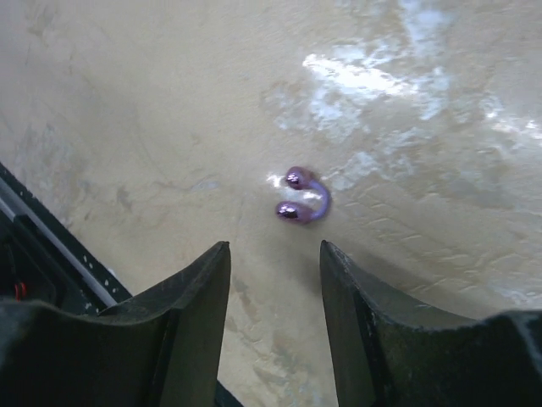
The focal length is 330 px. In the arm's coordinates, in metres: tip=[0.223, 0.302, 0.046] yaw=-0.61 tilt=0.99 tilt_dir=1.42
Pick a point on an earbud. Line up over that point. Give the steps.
Earbud: at (294, 212)
Going straight down, the gripper lands at: (313, 240)
Offset right in the picture ≈ -0.005 m
Offset up in the picture ≈ 0.015 m
Picture right, in the arm's axes = (cos(yaw), sin(yaw)) = (cos(-0.61), sin(-0.61)) = (0.820, -0.573)
Picture up, in the arm's axes = (-sin(yaw), cos(yaw)) = (0.573, 0.820)
Move = offset right * picture right + offset up * picture up = -0.005 * (0.820, -0.573) + 0.015 * (0.573, 0.820) = (0.004, 0.015) m
New position = tip + move = (0.223, 0.302) + (0.004, 0.015) = (0.227, 0.317) m
Distance to move = sqrt(0.004^2 + 0.015^2) = 0.016 m
Lined up already (within 0.02 m)? 0.016 < 0.02, so yes
